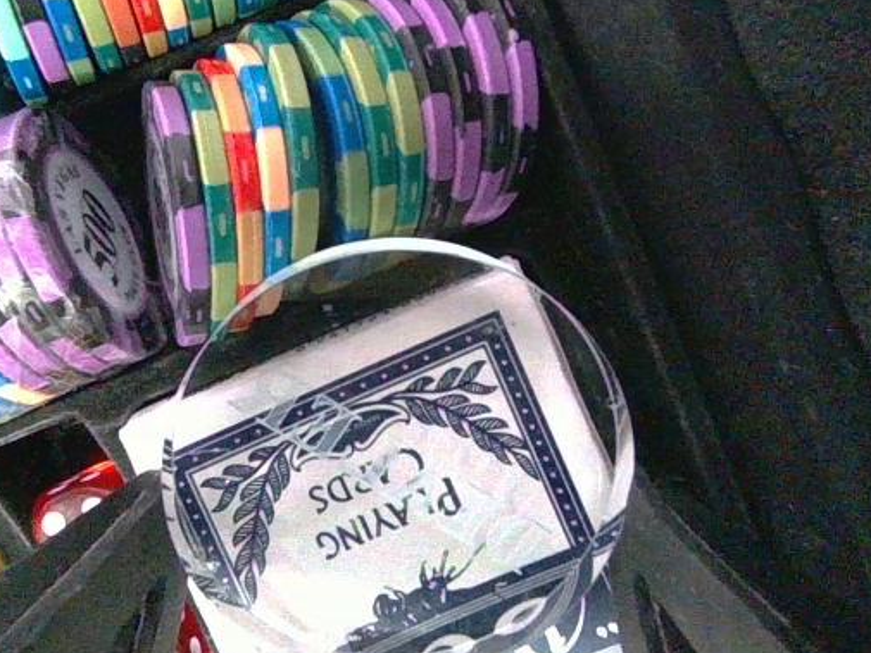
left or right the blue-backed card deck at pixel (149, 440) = left
